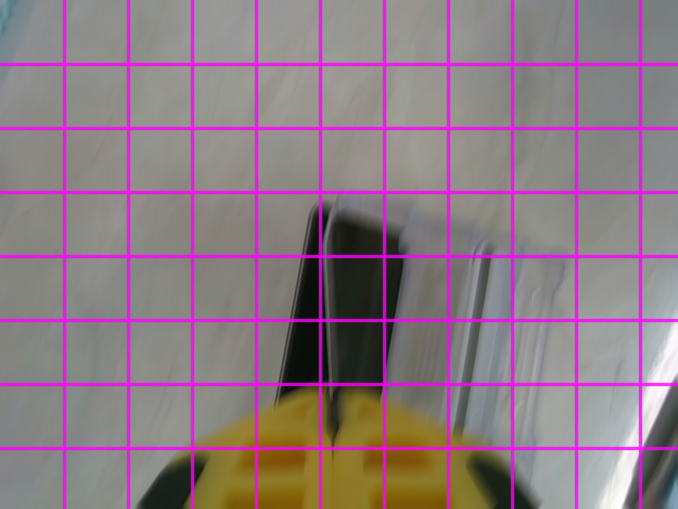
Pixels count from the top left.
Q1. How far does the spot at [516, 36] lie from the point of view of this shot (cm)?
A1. 23.2 cm.

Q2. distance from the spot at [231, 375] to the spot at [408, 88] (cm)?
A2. 19.7 cm.

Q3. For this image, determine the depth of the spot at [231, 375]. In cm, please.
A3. 24.6 cm.

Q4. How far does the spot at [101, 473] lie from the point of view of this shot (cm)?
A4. 25.5 cm.

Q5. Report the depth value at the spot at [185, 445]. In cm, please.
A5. 24.7 cm.

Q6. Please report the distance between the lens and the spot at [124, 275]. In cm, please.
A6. 26.1 cm.

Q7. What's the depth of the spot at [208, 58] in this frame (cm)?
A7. 26.2 cm.

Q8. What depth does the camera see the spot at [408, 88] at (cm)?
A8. 24.0 cm.

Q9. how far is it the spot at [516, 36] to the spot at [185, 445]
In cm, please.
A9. 30.5 cm.

